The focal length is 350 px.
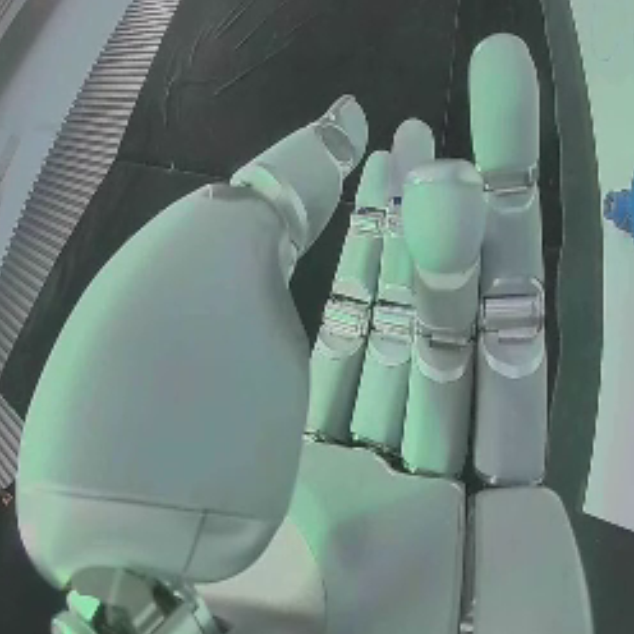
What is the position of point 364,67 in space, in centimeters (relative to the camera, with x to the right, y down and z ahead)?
(13.6, -52.3, 82.0)

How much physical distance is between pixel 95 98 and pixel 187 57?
0.504 metres

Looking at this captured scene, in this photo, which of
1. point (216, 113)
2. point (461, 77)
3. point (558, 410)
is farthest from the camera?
point (216, 113)

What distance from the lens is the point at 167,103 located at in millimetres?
990

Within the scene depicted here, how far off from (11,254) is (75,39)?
3.187 ft

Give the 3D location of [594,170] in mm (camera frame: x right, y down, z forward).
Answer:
(228, -84, 224)

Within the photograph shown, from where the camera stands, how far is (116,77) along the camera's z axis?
112.7cm

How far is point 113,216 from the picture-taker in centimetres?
96.7

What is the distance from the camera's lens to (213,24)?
0.998m

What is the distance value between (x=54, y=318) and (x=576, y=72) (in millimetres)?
1348

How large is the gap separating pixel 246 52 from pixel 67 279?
0.853 metres

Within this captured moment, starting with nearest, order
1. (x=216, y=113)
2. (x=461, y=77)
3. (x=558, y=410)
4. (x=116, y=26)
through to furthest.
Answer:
(x=558, y=410)
(x=461, y=77)
(x=216, y=113)
(x=116, y=26)

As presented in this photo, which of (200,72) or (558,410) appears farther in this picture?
(200,72)

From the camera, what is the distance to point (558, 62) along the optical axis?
28.1 centimetres

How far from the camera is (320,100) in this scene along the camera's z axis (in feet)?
2.738

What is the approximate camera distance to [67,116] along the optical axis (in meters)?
1.183

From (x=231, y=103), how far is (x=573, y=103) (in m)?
0.896

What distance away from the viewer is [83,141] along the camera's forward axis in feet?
3.644

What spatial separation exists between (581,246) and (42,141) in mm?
1871

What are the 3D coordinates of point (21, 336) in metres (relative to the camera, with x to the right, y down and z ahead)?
(-1.069, 0.102, 0.997)

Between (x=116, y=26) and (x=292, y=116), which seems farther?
(x=116, y=26)

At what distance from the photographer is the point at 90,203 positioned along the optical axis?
1.010 metres

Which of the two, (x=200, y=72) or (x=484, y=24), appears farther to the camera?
(x=200, y=72)
